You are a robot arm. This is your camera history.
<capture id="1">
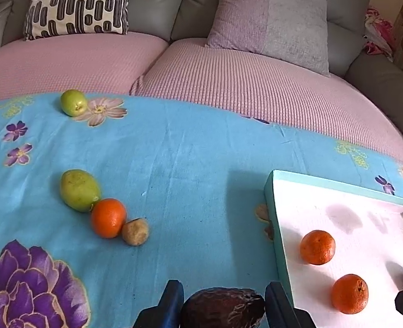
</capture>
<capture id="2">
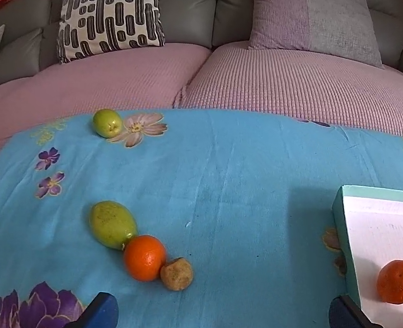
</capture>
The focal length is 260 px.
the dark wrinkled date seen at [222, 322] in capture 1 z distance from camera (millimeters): 89
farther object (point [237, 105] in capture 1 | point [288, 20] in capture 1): point [288, 20] in capture 1
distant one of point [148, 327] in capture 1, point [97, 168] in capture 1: point [97, 168] in capture 1
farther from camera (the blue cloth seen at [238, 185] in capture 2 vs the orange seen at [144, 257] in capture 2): blue cloth
